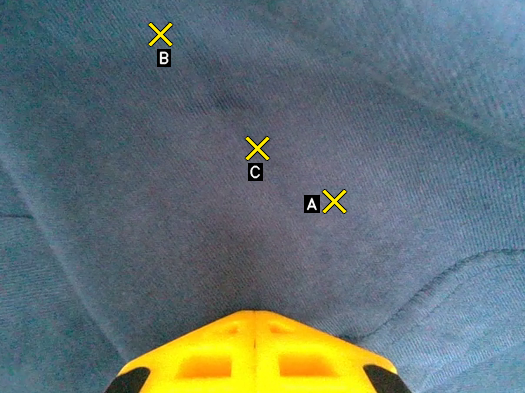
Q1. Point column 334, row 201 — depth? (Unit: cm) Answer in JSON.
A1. {"answer_cm": 8.7}

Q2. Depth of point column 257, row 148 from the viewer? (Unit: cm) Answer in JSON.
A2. {"answer_cm": 8.6}

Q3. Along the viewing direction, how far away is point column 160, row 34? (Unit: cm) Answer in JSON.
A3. {"answer_cm": 7.9}

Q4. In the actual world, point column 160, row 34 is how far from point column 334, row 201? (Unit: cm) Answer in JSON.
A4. {"answer_cm": 5.8}

